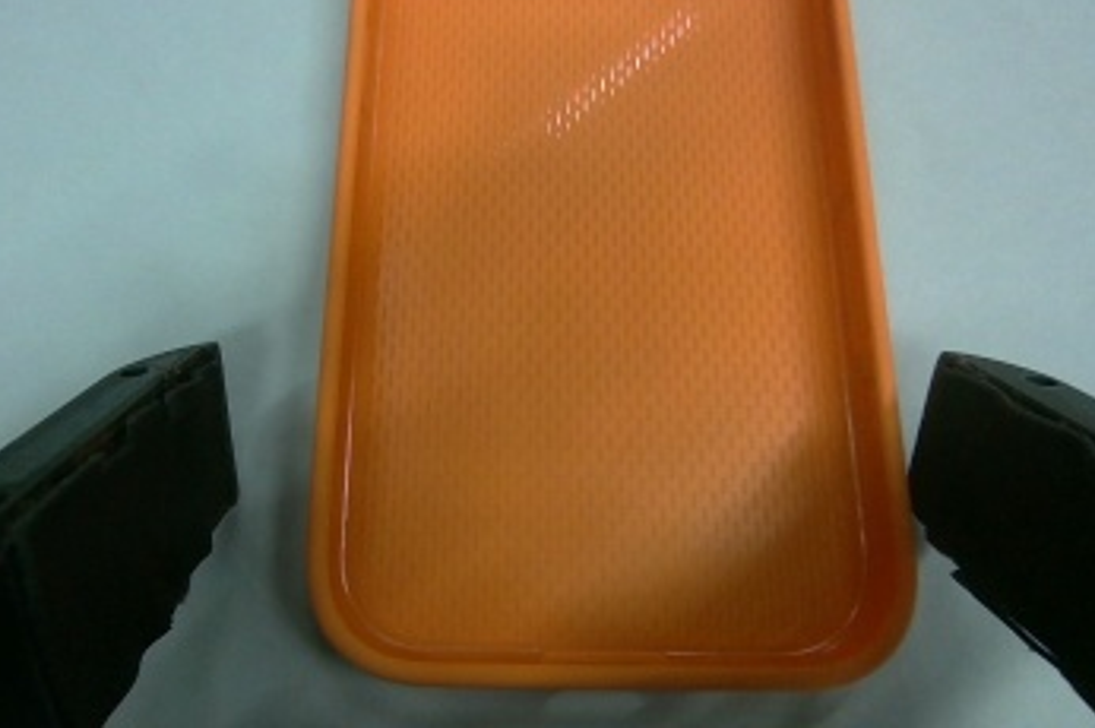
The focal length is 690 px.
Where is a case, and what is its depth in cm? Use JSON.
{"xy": [612, 333], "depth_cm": 9.8}
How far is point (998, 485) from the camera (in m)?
0.070
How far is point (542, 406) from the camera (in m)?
0.095
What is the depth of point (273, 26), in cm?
11.4
